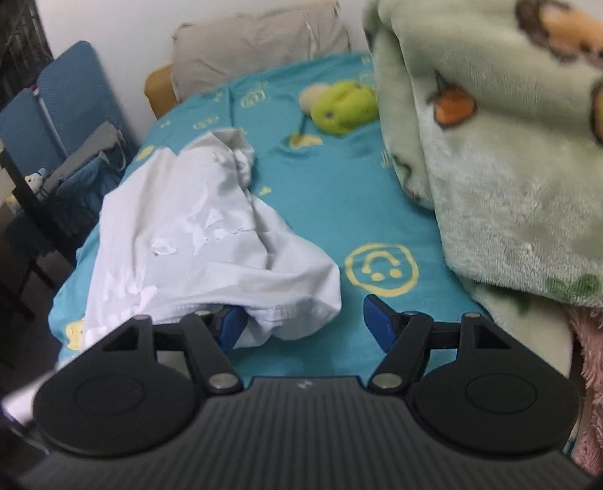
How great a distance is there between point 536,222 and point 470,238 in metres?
0.068

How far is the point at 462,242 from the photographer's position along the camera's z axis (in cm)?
21.1

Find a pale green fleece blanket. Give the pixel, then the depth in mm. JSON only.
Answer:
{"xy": [501, 162], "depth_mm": 159}

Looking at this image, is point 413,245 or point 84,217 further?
point 84,217

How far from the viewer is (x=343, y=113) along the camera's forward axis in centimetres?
46.3

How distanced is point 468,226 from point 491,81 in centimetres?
11.6

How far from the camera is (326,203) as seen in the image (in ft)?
1.173

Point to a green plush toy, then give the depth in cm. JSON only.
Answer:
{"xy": [345, 106], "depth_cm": 45.9}

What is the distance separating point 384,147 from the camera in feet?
1.392

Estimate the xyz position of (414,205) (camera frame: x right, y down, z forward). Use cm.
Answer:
(13.7, -3.6, 33.3)

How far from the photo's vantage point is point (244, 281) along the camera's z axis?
152 mm

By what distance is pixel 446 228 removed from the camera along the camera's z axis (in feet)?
0.753

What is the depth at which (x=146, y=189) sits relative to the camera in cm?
36.0

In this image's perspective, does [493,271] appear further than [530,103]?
Yes

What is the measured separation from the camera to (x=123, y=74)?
3.026ft

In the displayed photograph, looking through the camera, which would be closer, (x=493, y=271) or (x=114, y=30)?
(x=493, y=271)

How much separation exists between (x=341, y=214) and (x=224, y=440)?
31.4 centimetres

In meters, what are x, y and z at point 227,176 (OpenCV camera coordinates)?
(-0.096, -0.071, 0.329)

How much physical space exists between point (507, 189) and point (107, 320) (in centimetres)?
43.0

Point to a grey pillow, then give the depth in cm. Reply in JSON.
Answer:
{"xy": [260, 42], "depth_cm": 81.9}
